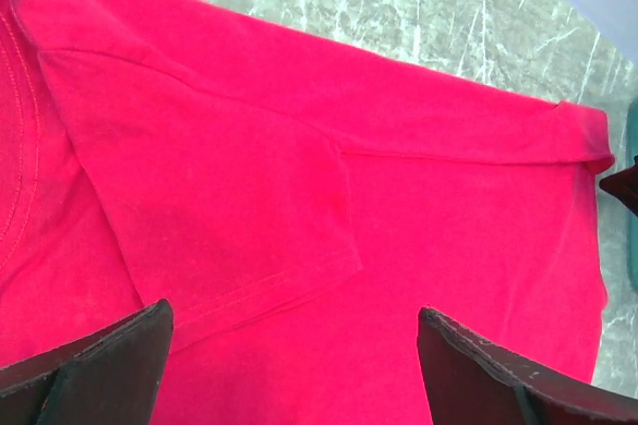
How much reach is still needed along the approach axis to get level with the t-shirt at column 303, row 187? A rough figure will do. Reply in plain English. About 0.17 metres along the axis.
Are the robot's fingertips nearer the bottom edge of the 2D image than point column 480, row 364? No.
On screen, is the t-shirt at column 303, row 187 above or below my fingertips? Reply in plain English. The t-shirt at column 303, row 187 appears above the fingertips in the frame.
